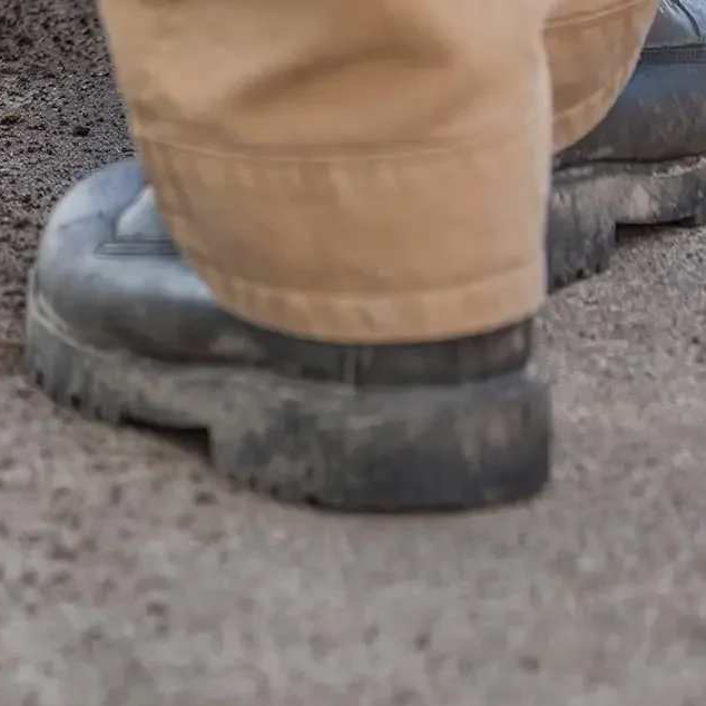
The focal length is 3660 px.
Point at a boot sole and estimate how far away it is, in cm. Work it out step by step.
Pixel: (315, 423)
Endpoints: (30, 373), (546, 468)
Apparent span = sqrt((546 - 30)^2 + (468 - 373)^2) = 525 px
Physical span: about 23.7 cm
Depth = focal length * physical span / apparent span = 3660 * 23.7 / 525 = 165.2 cm
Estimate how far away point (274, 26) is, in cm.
160.1
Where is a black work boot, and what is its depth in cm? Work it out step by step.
Pixel: (272, 378)
Endpoints: (31, 283), (548, 478)
Apparent span = sqrt((548 - 31)^2 + (478 - 283)^2) = 553 px
Physical span: about 25.0 cm
Depth = focal length * physical span / apparent span = 3660 * 25.0 / 553 = 165.5 cm
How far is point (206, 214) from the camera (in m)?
1.639
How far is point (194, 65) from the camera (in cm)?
162.5
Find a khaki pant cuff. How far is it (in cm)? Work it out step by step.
Pixel: (365, 237)
Endpoints: (168, 227), (542, 244)
Apparent span = sqrt((542 - 168)^2 + (244 - 227)^2) = 374 px
Physical span: about 16.5 cm
Depth = focal length * physical span / apparent span = 3660 * 16.5 / 374 = 161.5 cm
